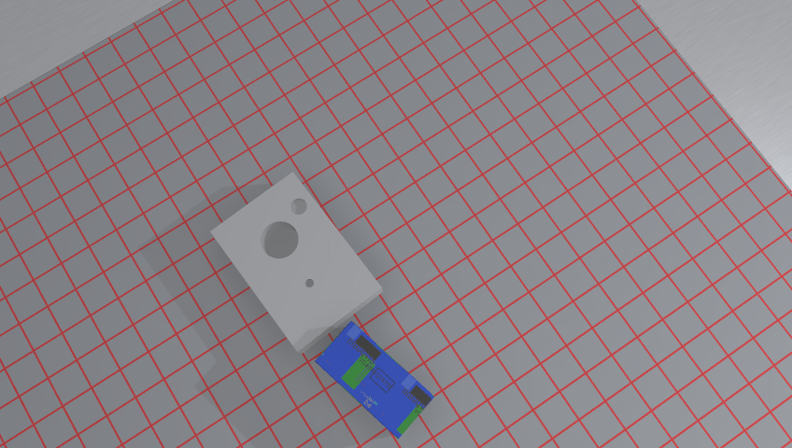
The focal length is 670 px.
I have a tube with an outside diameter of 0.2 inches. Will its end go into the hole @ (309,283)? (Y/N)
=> Y
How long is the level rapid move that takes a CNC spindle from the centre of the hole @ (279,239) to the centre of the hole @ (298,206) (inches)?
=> Approx. 1.7 inches
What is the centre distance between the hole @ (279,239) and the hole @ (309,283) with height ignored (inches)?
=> Approx. 2.3 inches
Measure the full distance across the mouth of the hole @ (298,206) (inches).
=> Approx. 0.7 inches
